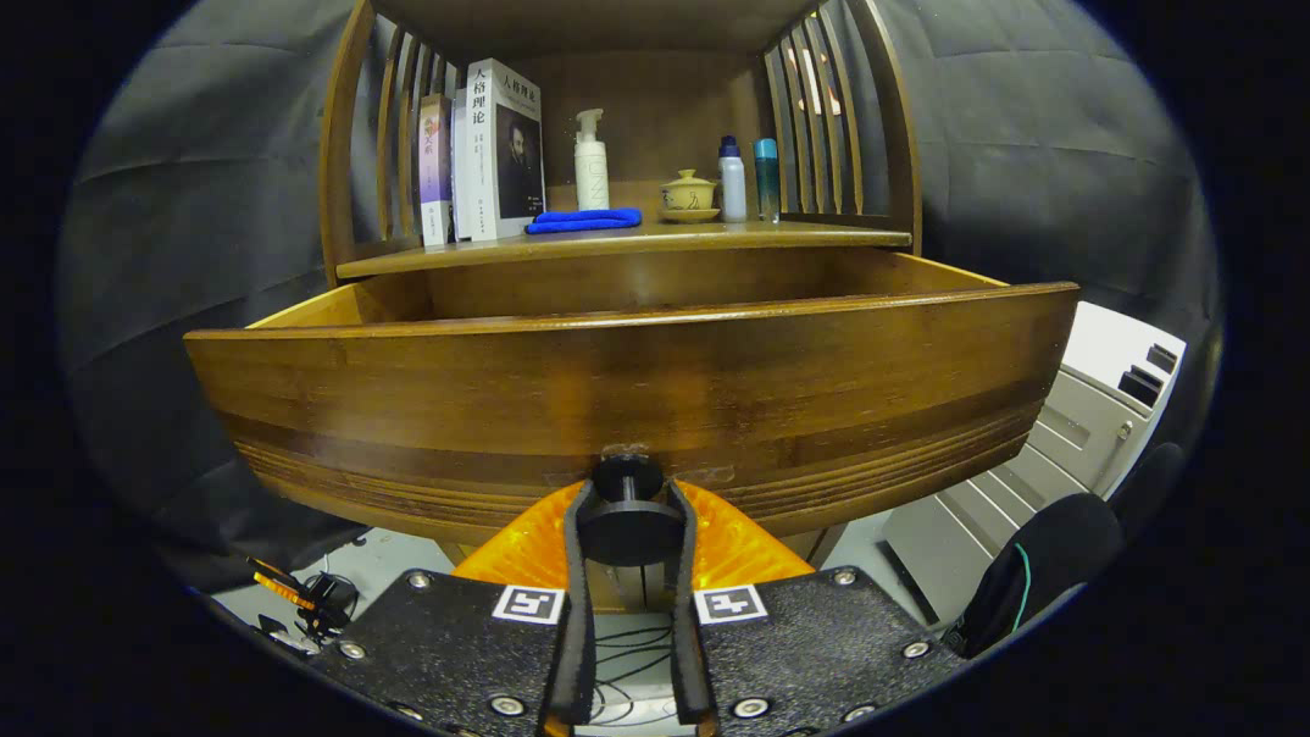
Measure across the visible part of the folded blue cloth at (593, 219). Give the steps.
Physical span ≈ 14.2 cm
Opposite edges: (529, 223), (640, 217)
Apparent span = sqrt((640 - 529)^2 + (223 - 217)^2) = 111 px
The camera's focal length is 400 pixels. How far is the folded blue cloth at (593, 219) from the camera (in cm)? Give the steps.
Distance = focal length * physical span / apparent span = 400 * 14.2 / 111 = 51.2 cm
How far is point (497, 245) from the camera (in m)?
0.308
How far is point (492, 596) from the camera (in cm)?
6.1
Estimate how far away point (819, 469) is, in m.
0.149
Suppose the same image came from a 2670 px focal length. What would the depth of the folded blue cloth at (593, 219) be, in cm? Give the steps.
Distance = focal length * physical span / apparent span = 2670 * 14.2 / 111 = 341.6 cm
